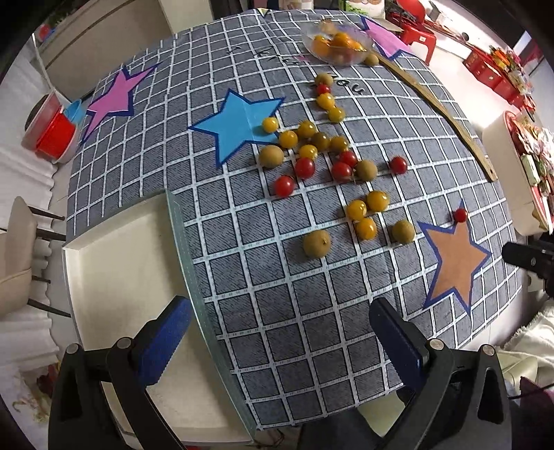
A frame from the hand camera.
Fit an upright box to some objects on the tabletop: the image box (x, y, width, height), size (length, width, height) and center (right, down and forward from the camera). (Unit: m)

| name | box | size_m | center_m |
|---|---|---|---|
| brown round fruit | [392, 219, 23, 25] | [0.026, 0.023, 0.020] | [0.134, 0.008, 0.203] |
| brown round fruit | [355, 160, 23, 22] | [0.024, 0.021, 0.020] | [0.098, -0.059, 0.219] |
| brown round fruit | [259, 145, 25, 23] | [0.023, 0.022, 0.021] | [-0.006, -0.071, 0.224] |

